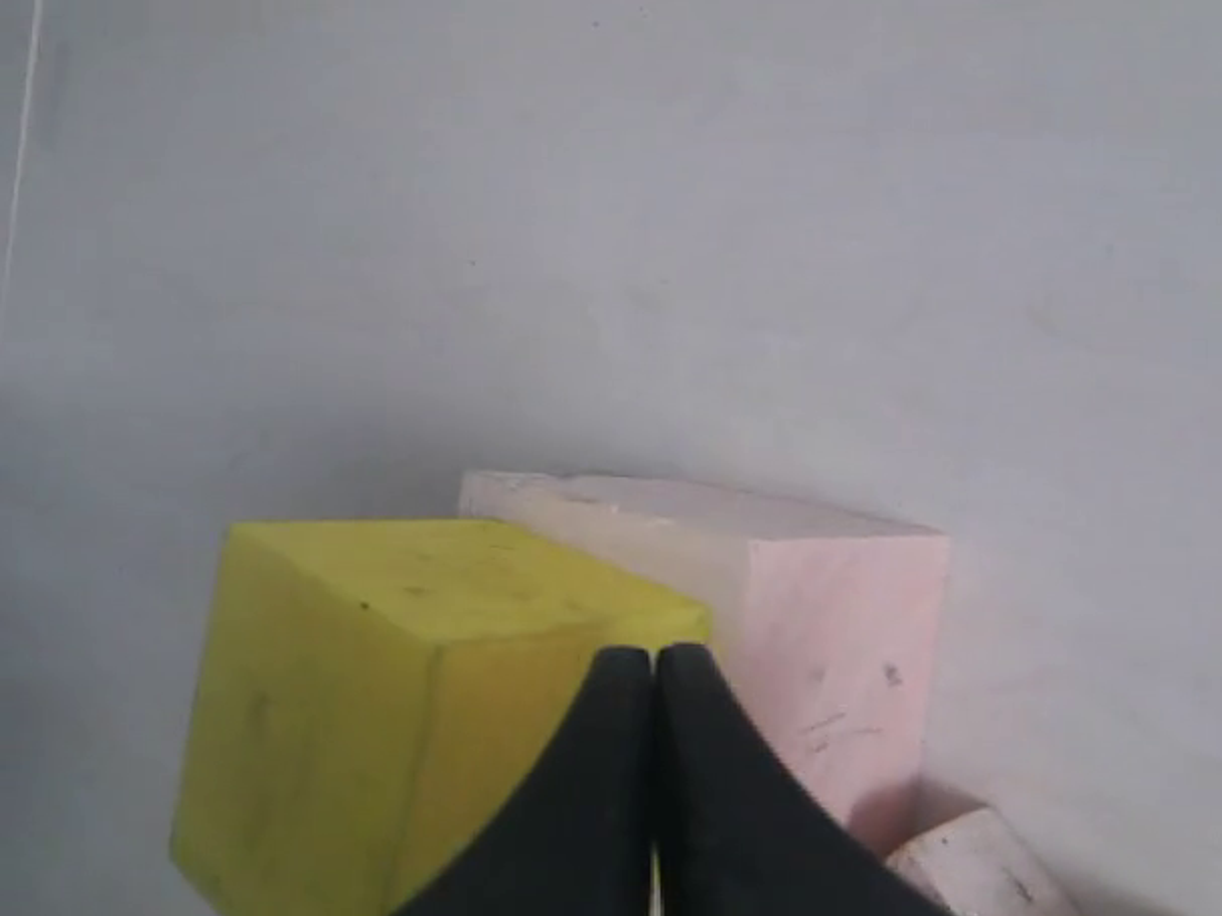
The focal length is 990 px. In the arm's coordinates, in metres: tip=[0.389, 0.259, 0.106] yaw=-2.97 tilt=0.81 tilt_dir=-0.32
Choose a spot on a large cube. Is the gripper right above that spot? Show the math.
Large cube: pixel (395, 665)
Spot straight below the gripper: (1039, 605)
Error right in the picture ~ -0.036 m
Error up in the picture ~ 0.003 m
Picture right, in the arm's axes = (cos(yaw), sin(yaw)) = (cos(-2.97), sin(-2.97)) = (-0.985, -0.171)
Picture up, in the arm's axes = (-sin(yaw), cos(yaw)) = (0.171, -0.985)
Move = error right * picture right + error up * picture up = -0.036 * (-0.985, -0.171) + 0.003 * (0.171, -0.985) = (0.036, 0.003) m
New position = tip + move = (0.389, 0.259) + (0.036, 0.003) = (0.425, 0.262) m
Length of the move = sqrt(0.036**2 + 0.003**2) = 0.036 m
Lined up (within 0.02 m)? 0.036 >= 0.02, so no
